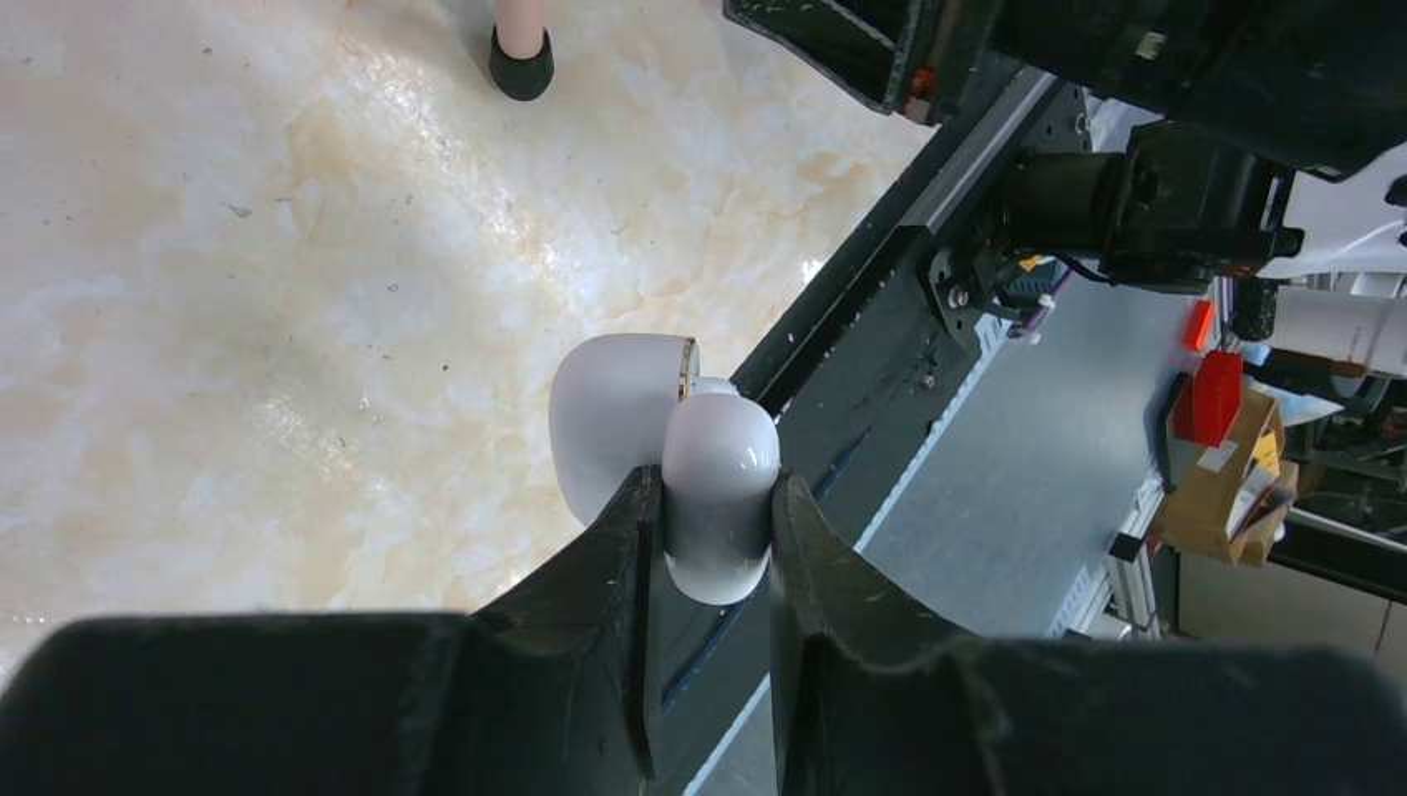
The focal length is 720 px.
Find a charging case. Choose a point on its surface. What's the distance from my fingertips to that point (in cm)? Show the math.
Where the fingertips would meet: at (715, 491), depth ≈ 14.9 cm
Charging case: at (616, 417), depth ≈ 14.2 cm
Ahead = object depth - fingertip depth = 14.2 - 14.9 = -0.7 cm
Right of the fingertips ≈ -2.0 cm
Down from the fingertips ≈ -1.6 cm
Straight-line distance = √(ahead² + right² + down²) = √((-0.7)² + (-2.0)² + (-1.6)²) = 2.7 cm
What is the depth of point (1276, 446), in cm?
292.5
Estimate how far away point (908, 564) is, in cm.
48.2
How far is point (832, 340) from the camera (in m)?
0.386
